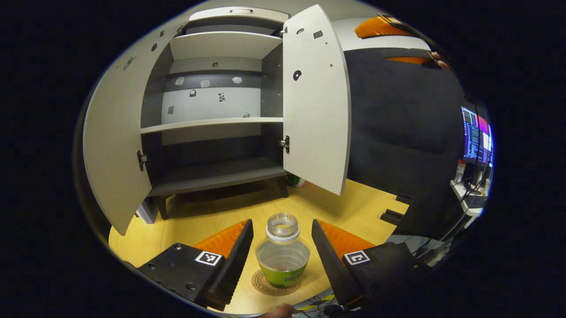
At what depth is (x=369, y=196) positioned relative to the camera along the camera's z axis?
52.0 cm

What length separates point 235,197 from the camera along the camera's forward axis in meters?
0.568

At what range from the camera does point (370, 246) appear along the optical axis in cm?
7.2

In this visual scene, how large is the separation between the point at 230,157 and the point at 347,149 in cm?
56.8

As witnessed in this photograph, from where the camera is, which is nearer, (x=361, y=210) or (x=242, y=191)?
(x=361, y=210)

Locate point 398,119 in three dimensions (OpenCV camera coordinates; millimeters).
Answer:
(1061, -428, 908)

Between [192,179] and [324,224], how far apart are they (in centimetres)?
45.8

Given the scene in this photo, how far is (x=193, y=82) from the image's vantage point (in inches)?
19.03

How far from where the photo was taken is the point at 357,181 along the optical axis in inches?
38.53

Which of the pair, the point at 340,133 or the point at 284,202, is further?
the point at 284,202

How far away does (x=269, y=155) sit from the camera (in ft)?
2.147

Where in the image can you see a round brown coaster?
(265,285)

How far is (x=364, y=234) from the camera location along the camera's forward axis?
1.017 ft

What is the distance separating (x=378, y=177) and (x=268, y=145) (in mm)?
997

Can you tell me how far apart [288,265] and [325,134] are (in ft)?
0.984

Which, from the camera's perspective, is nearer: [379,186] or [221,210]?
[221,210]

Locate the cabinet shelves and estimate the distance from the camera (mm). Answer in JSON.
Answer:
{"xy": [212, 123], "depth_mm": 348}

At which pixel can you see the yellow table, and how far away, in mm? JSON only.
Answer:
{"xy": [353, 207], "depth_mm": 456}

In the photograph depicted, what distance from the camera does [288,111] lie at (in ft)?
1.434

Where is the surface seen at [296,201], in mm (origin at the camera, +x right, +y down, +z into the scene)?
(55, 184, 543)
